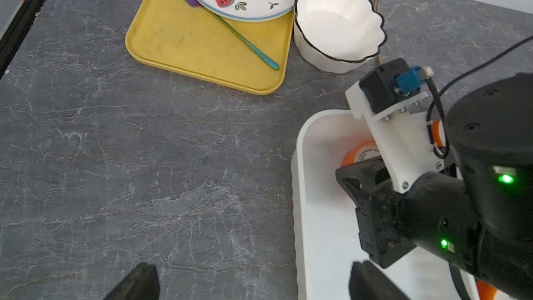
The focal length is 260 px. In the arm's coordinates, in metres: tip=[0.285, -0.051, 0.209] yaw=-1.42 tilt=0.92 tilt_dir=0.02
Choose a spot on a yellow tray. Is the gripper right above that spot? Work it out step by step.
Yellow tray: at (178, 38)
Where the gripper would land: (221, 262)
Gap right in the image ≈ -0.074 m
Gap up in the image ≈ 0.271 m
Image right, in the arm's axes = (cos(yaw), sin(yaw)) = (cos(-1.42), sin(-1.42)) = (0.150, -0.989)
Image up, in the arm's axes = (-sin(yaw), cos(yaw)) = (0.989, 0.150)
Move = gap right × image right + gap up × image up = -0.074 × (0.150, -0.989) + 0.271 × (0.989, 0.150) = (0.257, 0.114) m
Target = tip + move = (0.285, -0.051) + (0.257, 0.114) = (0.542, 0.063) m
Distance to move = √(0.257² + 0.114²) = 0.281 m
Lined up (within 0.02 m)? 0.281 ≥ 0.02, so no
